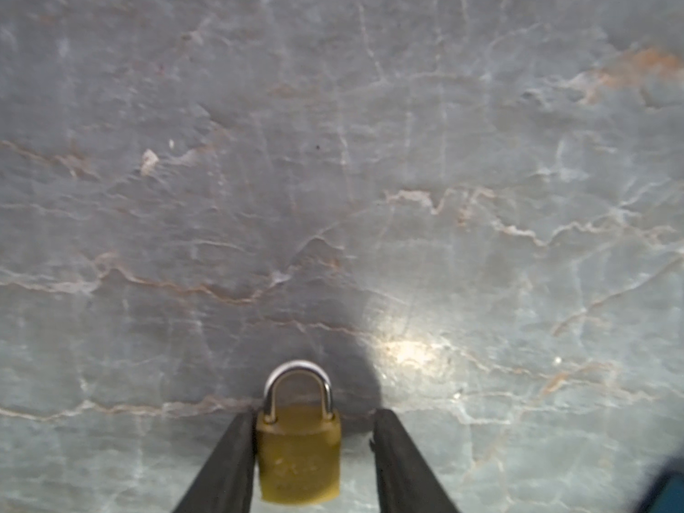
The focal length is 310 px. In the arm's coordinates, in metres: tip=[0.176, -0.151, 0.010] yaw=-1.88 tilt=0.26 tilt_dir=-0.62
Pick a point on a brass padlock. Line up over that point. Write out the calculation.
Brass padlock: at (299, 454)
Spot straight below the gripper: (306, 433)
Offset right in the image ≈ -0.002 m
Offset up in the image ≈ 0.000 m
Image right, in the arm's axes = (cos(yaw), sin(yaw)) = (cos(-1.88), sin(-1.88)) = (-0.304, -0.953)
Image up, in the arm's axes = (-sin(yaw), cos(yaw)) = (0.953, -0.304)
Move = offset right × image right + offset up × image up = -0.002 × (-0.304, -0.953) + 0.000 × (0.953, -0.304) = (0.001, 0.002) m
New position = tip + move = (0.176, -0.151) + (0.001, 0.002) = (0.177, -0.149) m
Length of the move = √(0.001² + 0.002²) = 0.002 m
Lined up to begin with (within 0.02 m)? 0.002 < 0.02, so yes
